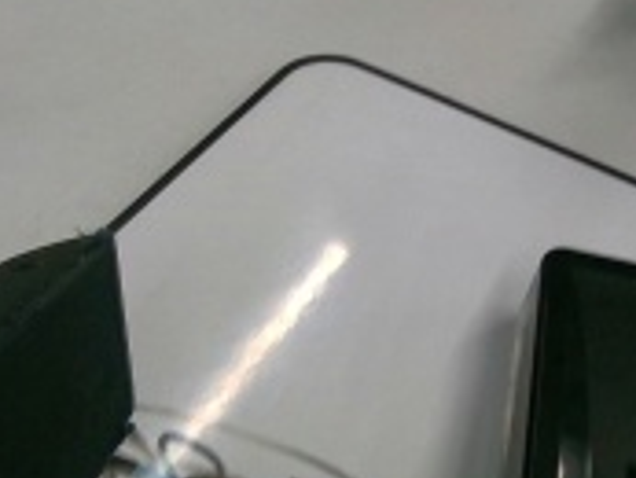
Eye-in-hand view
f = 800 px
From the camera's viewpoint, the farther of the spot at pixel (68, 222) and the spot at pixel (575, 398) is the spot at pixel (68, 222).
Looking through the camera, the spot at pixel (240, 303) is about 200 mm away.
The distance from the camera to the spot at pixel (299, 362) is 190 mm.
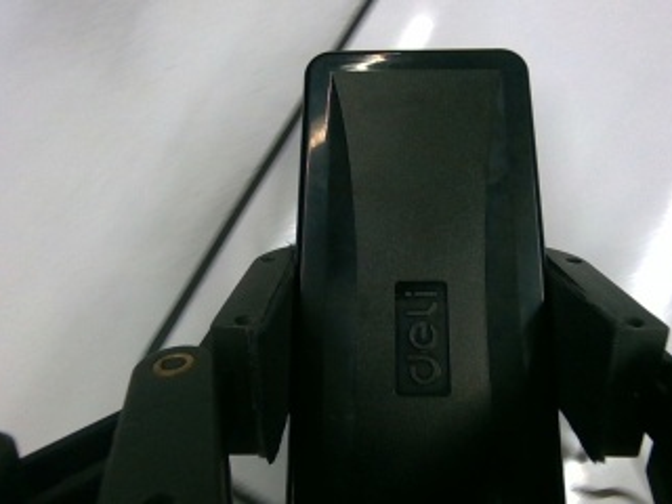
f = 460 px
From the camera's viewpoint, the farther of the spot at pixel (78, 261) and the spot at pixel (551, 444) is the spot at pixel (78, 261).
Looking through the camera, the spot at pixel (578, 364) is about 68 mm away.
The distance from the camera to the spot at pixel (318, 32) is 143 mm.
